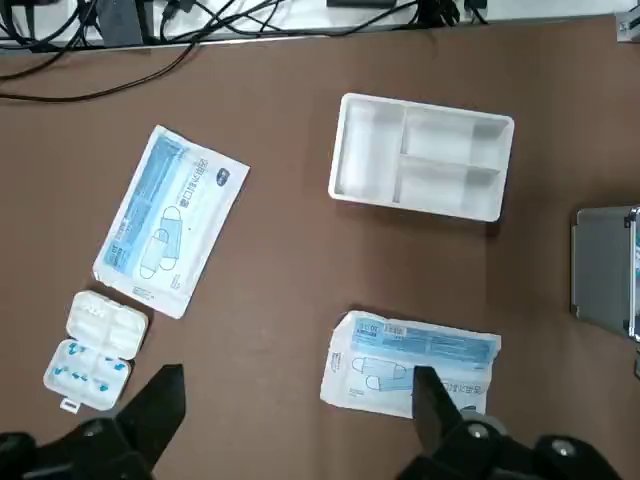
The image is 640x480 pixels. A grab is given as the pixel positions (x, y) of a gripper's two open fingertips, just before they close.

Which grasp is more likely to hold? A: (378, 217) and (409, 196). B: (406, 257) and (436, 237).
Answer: A

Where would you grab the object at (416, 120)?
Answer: [[415, 168], [418, 147]]

